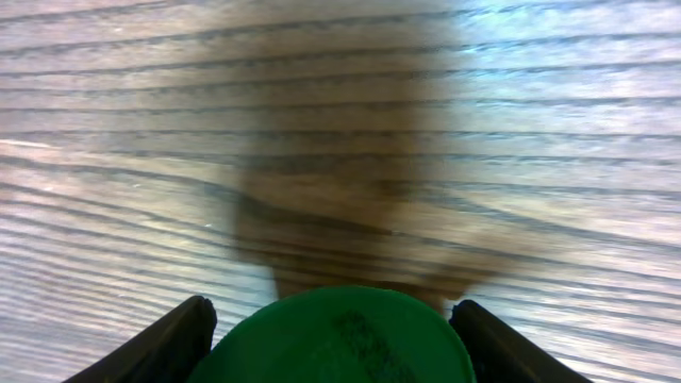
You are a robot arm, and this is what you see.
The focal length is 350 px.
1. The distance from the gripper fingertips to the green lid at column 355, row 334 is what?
2.0 cm.
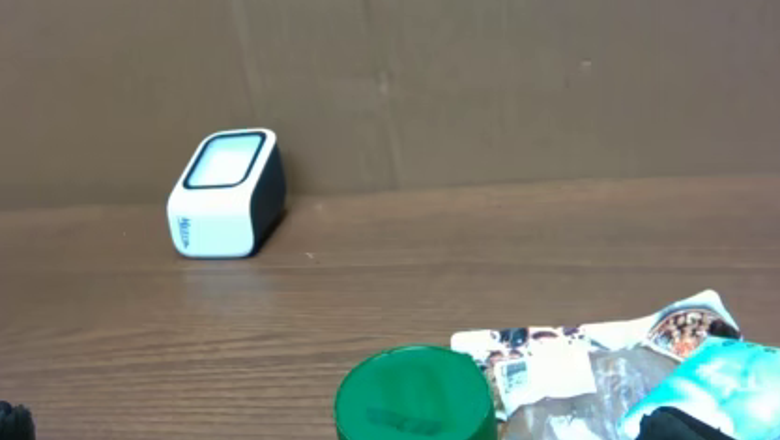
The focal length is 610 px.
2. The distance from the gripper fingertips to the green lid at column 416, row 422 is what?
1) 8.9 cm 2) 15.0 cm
2
